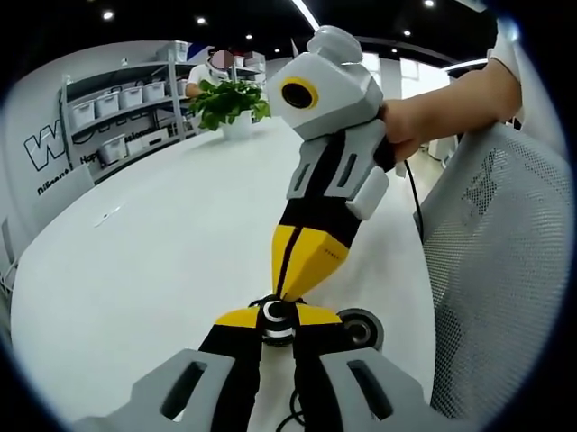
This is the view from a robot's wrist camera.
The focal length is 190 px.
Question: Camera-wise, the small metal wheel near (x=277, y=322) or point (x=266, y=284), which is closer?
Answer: The small metal wheel near (x=277, y=322)

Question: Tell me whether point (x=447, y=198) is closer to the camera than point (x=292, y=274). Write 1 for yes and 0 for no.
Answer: 0

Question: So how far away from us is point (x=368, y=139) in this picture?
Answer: 107 mm

